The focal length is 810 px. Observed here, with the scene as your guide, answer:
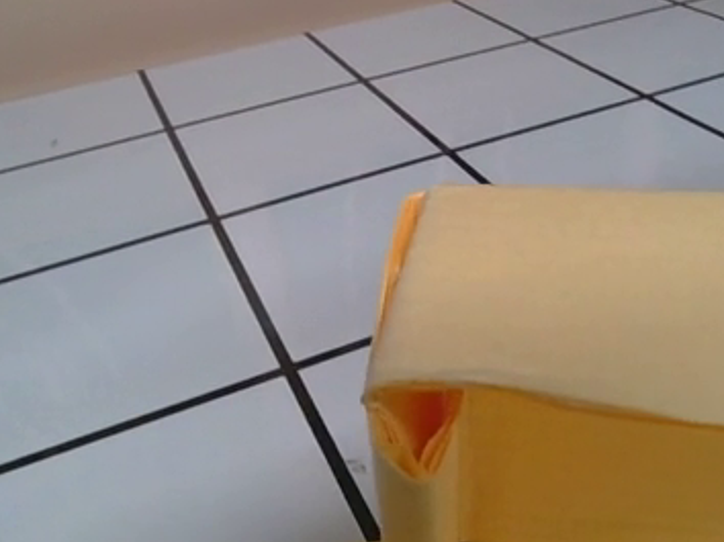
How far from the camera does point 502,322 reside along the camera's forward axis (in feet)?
0.229

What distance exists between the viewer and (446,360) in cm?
6.6

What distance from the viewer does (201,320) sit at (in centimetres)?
26.0

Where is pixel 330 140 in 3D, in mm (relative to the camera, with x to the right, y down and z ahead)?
(-14, -58, 361)

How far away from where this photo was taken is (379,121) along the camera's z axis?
37.2cm

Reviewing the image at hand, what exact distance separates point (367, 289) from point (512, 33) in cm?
24.9

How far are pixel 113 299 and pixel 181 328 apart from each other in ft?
0.110

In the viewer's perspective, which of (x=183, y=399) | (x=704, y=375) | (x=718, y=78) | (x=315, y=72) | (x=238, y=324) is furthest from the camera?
(x=315, y=72)

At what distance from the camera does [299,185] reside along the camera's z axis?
0.328 m

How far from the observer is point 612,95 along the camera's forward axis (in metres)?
0.364

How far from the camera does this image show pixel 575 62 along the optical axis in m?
0.406

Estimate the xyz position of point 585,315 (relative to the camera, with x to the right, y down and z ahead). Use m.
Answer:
(0.020, 0.004, 0.070)

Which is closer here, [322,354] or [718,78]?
[322,354]

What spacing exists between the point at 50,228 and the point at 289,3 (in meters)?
0.257

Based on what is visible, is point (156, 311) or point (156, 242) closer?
point (156, 311)

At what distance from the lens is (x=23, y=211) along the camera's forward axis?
340 mm

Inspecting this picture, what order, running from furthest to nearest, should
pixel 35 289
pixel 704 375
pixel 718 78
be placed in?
pixel 718 78 > pixel 35 289 > pixel 704 375

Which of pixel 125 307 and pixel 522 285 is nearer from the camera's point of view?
pixel 522 285

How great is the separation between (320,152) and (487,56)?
0.425 ft

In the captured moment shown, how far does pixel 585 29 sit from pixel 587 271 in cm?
40.5

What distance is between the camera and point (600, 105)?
1.172 ft

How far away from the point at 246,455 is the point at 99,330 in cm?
8.2

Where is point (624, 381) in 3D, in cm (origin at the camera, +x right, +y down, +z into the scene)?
(2.1, 0.9, 6.3)
